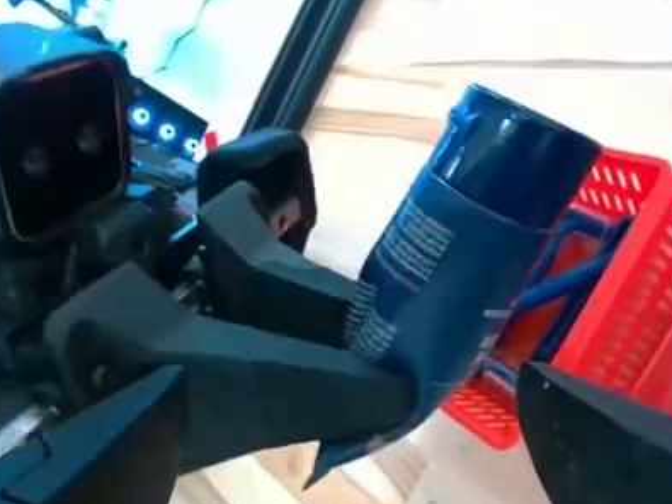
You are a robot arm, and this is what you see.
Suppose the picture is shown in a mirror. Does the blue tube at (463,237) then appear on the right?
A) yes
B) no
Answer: B)
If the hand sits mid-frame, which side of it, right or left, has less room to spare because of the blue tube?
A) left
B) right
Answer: B)
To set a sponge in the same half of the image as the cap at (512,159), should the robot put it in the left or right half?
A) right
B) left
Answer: A)
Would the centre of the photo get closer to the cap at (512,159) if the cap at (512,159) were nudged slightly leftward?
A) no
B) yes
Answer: B)
